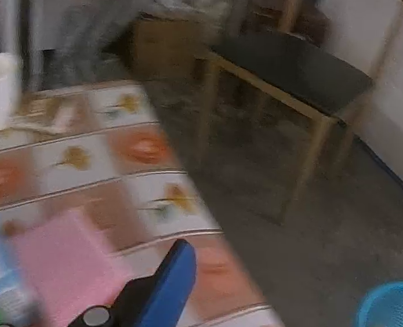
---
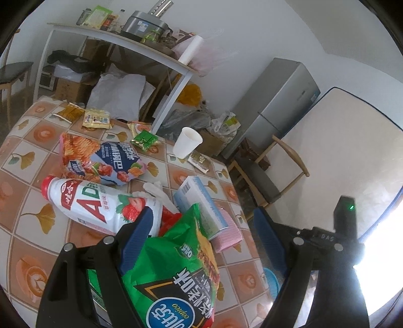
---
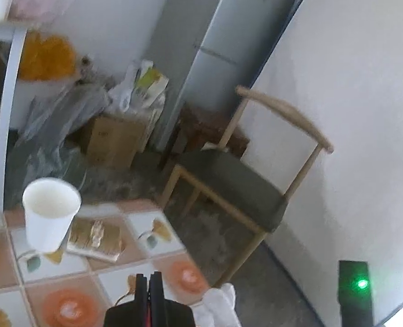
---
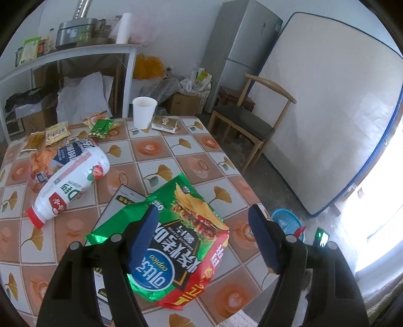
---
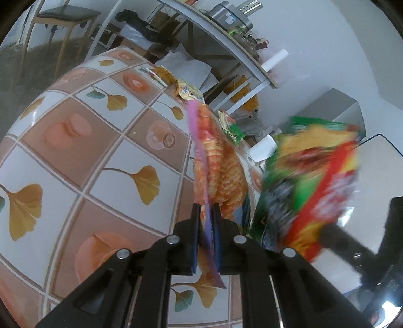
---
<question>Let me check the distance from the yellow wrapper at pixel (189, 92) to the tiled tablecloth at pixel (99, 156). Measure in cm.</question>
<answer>29.7 cm.</answer>
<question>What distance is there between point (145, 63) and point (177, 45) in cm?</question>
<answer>113.2 cm.</answer>
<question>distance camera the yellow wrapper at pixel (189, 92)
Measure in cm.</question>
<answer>37.3 cm.</answer>
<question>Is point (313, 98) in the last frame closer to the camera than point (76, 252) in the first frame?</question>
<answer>No.</answer>
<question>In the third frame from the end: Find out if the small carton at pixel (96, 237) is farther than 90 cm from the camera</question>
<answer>No.</answer>
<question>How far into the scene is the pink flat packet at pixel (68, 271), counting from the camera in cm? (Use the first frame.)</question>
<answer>27.7 cm.</answer>
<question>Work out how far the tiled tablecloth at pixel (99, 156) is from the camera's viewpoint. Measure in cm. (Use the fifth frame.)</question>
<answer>14.4 cm.</answer>
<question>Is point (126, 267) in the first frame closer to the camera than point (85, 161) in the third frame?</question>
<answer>Yes.</answer>
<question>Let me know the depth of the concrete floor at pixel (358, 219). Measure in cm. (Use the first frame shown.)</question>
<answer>107.3 cm.</answer>
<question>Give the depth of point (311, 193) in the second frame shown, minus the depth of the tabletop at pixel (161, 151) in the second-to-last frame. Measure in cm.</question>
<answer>79.9 cm.</answer>
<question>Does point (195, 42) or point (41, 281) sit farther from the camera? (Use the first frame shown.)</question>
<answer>Point (195, 42).</answer>
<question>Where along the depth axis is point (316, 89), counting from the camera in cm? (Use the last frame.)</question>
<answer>155.2 cm.</answer>
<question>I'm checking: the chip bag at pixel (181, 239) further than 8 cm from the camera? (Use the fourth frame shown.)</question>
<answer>Yes.</answer>
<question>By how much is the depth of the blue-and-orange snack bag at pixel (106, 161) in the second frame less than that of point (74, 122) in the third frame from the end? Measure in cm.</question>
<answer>90.5 cm.</answer>
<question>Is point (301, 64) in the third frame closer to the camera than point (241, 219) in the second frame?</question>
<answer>No.</answer>
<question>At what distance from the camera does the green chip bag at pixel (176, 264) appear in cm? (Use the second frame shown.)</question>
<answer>15.1 cm.</answer>
